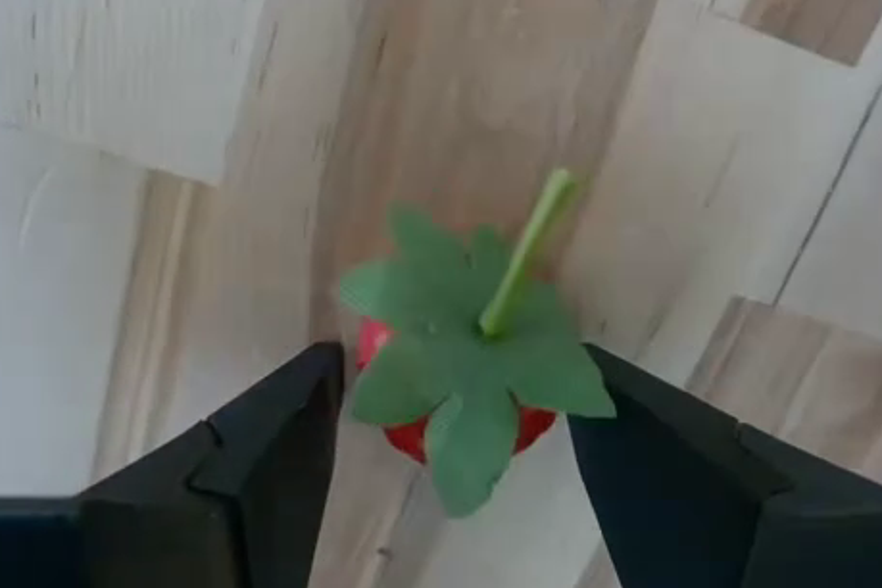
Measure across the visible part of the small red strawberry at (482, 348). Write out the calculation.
Physical span ≈ 3.3 cm
Opposite edges: (364, 371), (575, 331)
Span in the image = sqrt((575 - 364)^2 + (371 - 331)^2) = 215 px
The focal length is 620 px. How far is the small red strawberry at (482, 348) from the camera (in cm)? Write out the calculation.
Depth = focal length * physical span / span in the image = 620 * 3.3 / 215 = 9.5 cm
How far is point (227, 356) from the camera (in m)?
0.109
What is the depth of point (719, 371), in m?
0.116
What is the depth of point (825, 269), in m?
0.110
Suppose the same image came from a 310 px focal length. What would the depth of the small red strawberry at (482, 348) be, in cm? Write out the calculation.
Depth = focal length * physical span / span in the image = 310 * 3.3 / 215 = 4.8 cm
